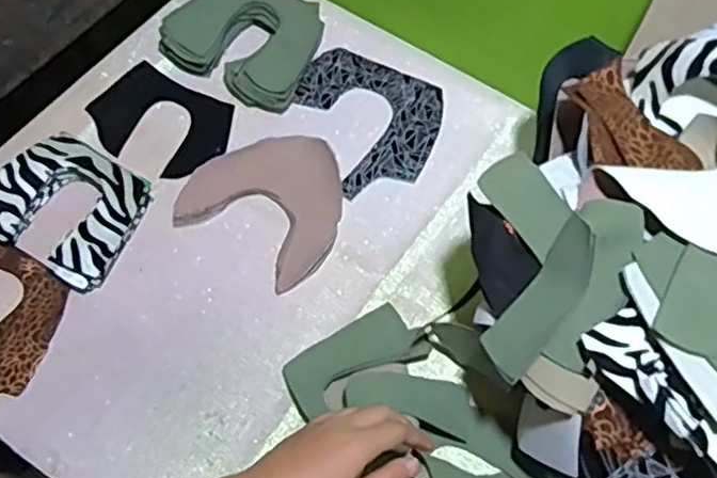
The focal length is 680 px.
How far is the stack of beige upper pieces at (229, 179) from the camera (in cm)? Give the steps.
Edge pixels: (197, 168), (327, 255)
Actual span ≈ 16.3 cm
Apparent span = √((327 - 197)² + (255 - 168)²) = 156 px
Distance = focal length · actual span / apparent span = 680 · 16.3 / 156 = 71.1 cm
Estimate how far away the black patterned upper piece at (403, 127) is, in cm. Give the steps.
Edge pixels: (348, 51), (349, 200)
Actual span ≈ 16.6 cm
Apparent span = √((349 - 348)² + (200 - 51)²) = 149 px
Distance = focal length · actual span / apparent span = 680 · 16.6 / 149 = 75.8 cm
